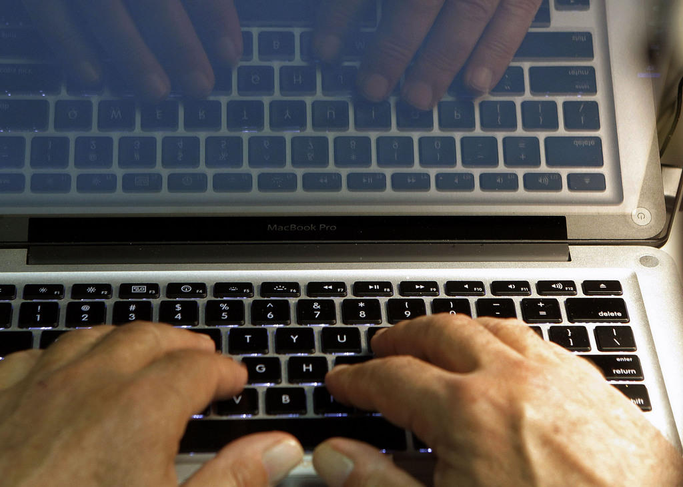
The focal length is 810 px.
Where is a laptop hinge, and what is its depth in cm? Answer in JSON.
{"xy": [293, 255], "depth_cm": 36.0}
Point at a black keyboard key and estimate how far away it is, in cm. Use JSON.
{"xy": [295, 426], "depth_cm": 31.0}
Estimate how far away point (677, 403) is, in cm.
32.2
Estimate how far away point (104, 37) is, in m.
0.344
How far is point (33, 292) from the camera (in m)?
0.342
